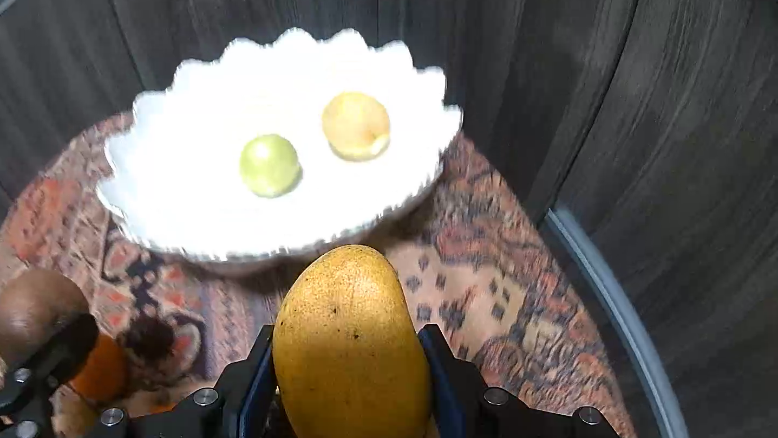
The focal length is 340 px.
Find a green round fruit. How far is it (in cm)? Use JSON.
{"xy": [268, 160], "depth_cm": 22.9}
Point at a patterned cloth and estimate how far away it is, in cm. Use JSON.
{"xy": [475, 268], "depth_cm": 19.6}
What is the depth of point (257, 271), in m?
0.224
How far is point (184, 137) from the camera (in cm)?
28.1
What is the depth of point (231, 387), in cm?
8.2
